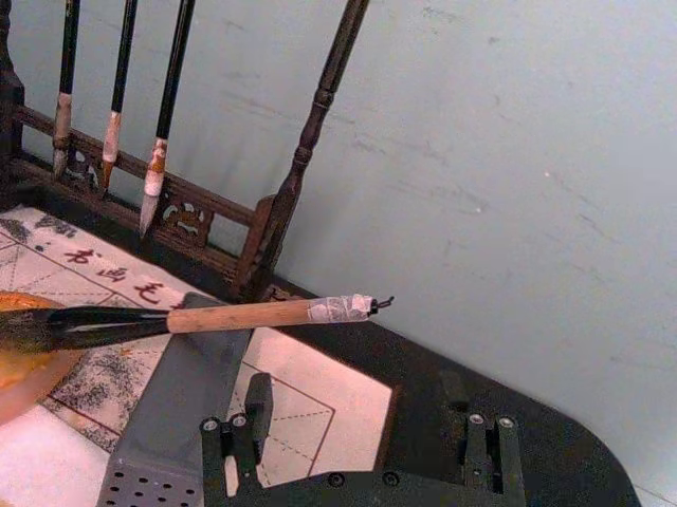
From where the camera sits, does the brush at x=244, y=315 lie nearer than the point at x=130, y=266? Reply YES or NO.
YES
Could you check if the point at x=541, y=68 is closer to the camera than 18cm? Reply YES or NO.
NO
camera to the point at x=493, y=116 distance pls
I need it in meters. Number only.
0.352
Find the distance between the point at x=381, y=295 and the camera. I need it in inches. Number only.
17.4
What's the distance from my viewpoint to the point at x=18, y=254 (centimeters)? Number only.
34.0
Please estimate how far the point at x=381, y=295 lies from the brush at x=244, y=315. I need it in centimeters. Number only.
23.7
